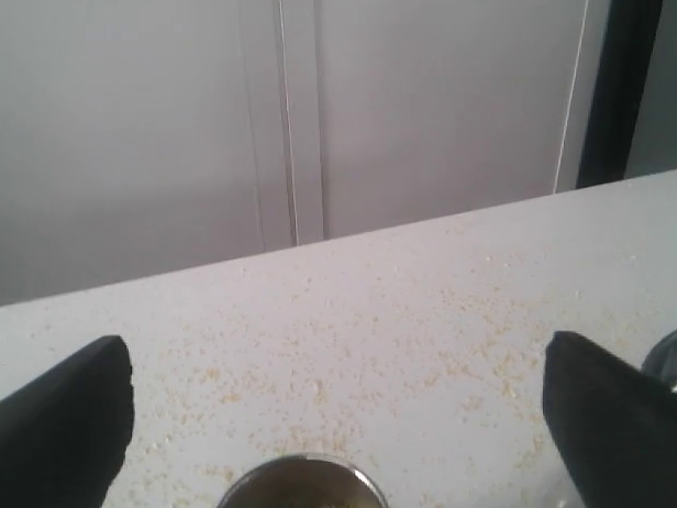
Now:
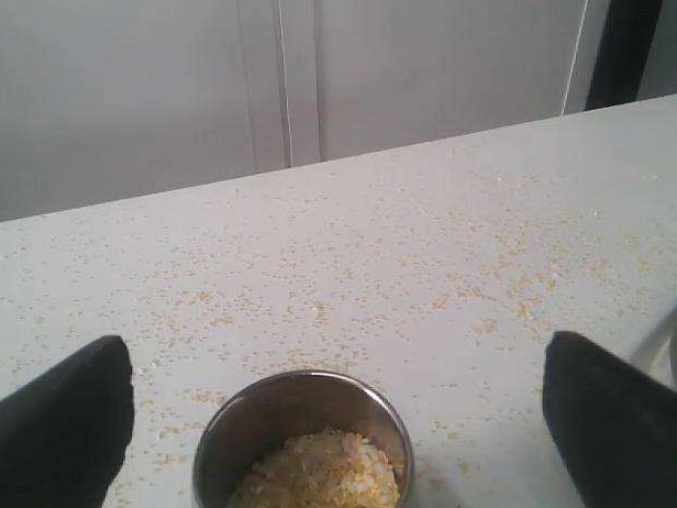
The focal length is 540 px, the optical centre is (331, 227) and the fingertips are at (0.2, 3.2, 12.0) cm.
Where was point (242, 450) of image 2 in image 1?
out of view
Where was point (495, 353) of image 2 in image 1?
[480, 430]
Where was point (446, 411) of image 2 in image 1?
[434, 485]
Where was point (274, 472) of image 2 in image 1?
out of view
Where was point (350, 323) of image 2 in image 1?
[347, 401]
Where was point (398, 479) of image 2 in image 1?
out of view
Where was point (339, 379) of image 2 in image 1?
[332, 464]
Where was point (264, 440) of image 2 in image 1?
out of view
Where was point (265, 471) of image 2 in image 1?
out of view
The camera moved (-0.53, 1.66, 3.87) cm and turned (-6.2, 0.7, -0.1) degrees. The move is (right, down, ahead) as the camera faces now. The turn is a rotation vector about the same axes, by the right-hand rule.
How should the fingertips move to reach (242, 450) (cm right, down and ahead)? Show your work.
Match in image 1: out of view, so can't triangulate
Depth ≈ 19.2 cm
Right of the camera = (x - centre x) × depth / focal length = (242 - 331) × 19.2 / 540 = -3.2 cm
Down from the camera = (y - centre y) × depth / focal length = (450 - 227) × 19.2 / 540 = 7.9 cm
Offset = (right, down, depth) - fingertips = (-3.2, 7.9, 19.2) - (0.2, 3.2, 12.0) = (-3.4, 4.7, 7.2) cm
Would the fingertips close on that exact spot? no
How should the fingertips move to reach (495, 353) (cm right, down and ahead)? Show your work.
Match in image 1: (480, 430)
Lens distortion: small
Corrected for the turn = (480, 430) rotated by (6.2, -0.7, 0.1) degrees = (468, 365)
Disparity in x = 468 - 495 = -27 px
Pixels from centre = 468 - 331 = 137 px
Depth = (focal length × move right - pixels from centre × move ahead) / disparity = (540 × (-0.53) - 137 × 3.87) / (-27) = (-286.2 - 530.19) / (-27) = -816.39 / (-27) = 30.2 cm
Right of the camera = (x - centre x) × depth / focal length = (495 - 331) × 30.2 / 540 = 9.2 cm
Down from the camera = (y - centre y) × depth / focal length = (353 - 227) × 30.2 / 540 = 7.0 cm
Offset = (right, down, depth) - fingertips = (9.2, 7.0, 30.2) - (0.2, 3.2, 12.0) = (9.0, 3.8, 18.2) cm
Would the fingertips close on that exact spot? no
